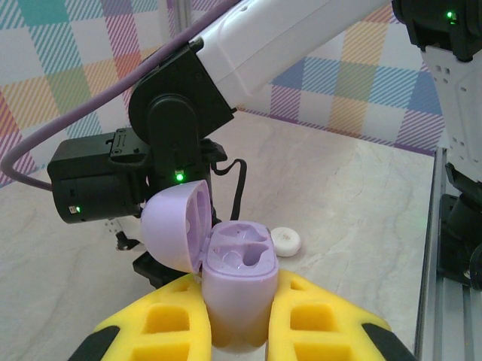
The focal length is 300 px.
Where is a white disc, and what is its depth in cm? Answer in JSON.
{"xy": [287, 241], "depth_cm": 42.1}
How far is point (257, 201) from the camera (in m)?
0.53
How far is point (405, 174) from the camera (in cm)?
60.2
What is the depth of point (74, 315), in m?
0.35
